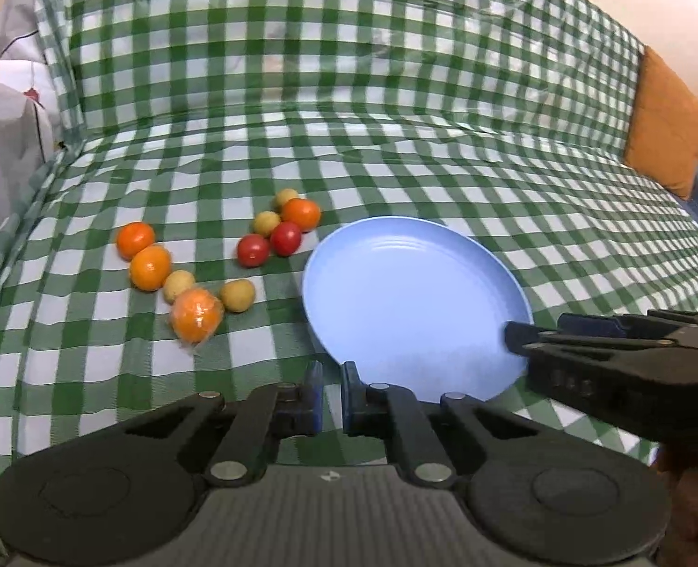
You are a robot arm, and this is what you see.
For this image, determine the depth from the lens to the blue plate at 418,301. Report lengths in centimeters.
30.4 cm from the camera.
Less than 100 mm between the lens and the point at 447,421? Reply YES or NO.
YES.
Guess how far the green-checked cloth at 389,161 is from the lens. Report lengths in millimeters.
Roughly 466 mm from the viewpoint.
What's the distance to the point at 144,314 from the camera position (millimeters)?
It's roughly 250 mm from the lens.
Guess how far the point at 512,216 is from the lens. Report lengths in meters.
Looks like 0.436 m.
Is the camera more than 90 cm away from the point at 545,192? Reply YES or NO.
NO.
